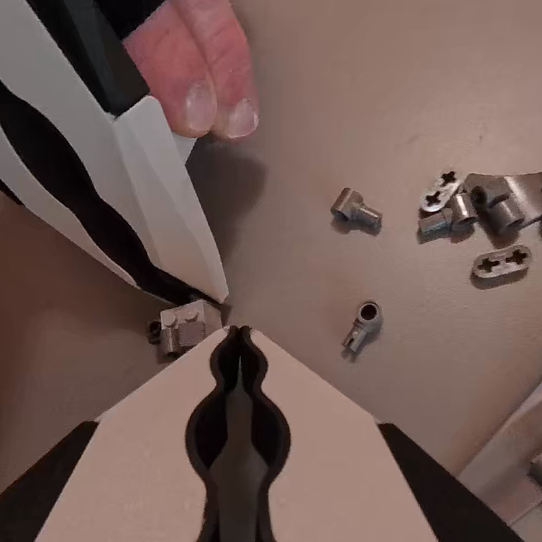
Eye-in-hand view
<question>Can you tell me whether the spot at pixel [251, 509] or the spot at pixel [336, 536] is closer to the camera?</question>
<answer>The spot at pixel [336, 536]</answer>
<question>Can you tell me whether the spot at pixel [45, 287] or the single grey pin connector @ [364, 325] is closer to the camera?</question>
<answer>The single grey pin connector @ [364, 325]</answer>
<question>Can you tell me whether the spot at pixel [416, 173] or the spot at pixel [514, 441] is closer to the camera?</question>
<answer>The spot at pixel [514, 441]</answer>
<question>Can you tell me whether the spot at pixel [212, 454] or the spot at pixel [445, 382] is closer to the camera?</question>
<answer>The spot at pixel [212, 454]</answer>
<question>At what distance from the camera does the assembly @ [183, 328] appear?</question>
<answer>15.6cm</answer>
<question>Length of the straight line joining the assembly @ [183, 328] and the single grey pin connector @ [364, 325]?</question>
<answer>5.7cm</answer>
